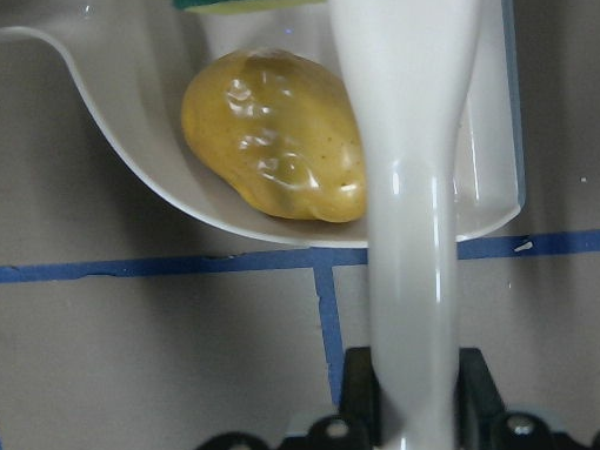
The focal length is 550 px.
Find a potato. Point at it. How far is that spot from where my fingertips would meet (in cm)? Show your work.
Where the fingertips would meet: pixel (412, 382), depth ≈ 16.0 cm
Potato: pixel (268, 120), depth ≈ 21.8 cm
Forward = object depth - fingertip depth = 21.8 - 16.0 = 5.8 cm
Right of the fingertips ≈ -5.3 cm
Down from the fingertips ≈ -8.4 cm
Distance = √(forward² + right² + down²) = √(5.8² + (-5.3)² + (-8.4)²) = 11.5 cm
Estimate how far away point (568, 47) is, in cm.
23.0
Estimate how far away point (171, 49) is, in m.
0.258
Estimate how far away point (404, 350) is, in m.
0.133
